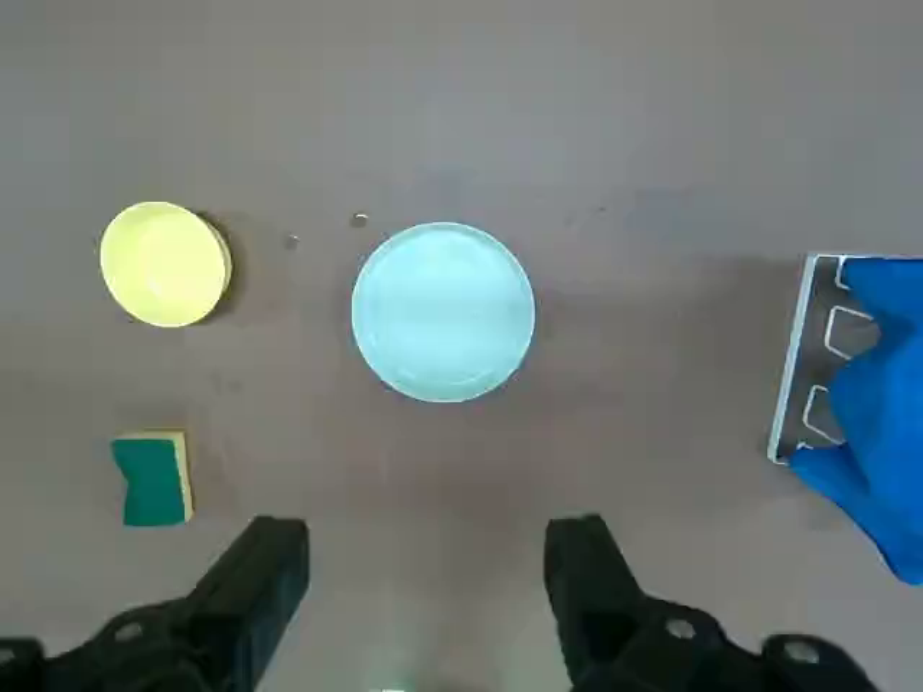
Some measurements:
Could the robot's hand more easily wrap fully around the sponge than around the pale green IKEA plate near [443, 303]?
yes
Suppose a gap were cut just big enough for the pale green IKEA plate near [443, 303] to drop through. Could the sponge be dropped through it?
yes
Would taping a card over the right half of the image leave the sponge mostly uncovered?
yes
